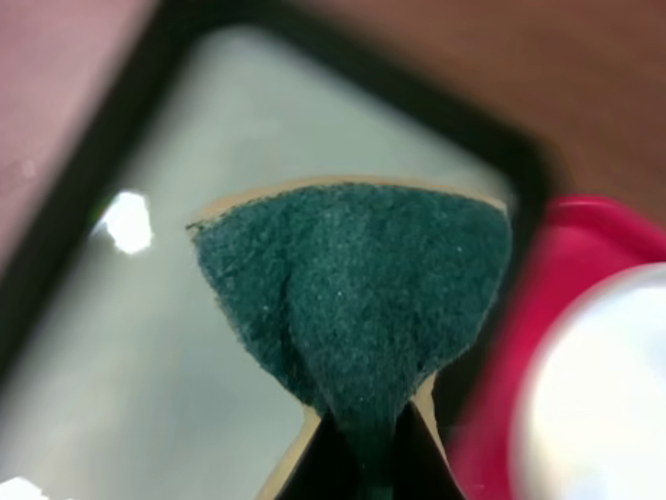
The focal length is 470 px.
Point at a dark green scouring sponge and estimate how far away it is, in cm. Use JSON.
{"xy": [353, 268], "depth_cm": 7.9}
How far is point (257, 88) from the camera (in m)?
0.23
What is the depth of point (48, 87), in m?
0.21
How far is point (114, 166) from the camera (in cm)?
21.3
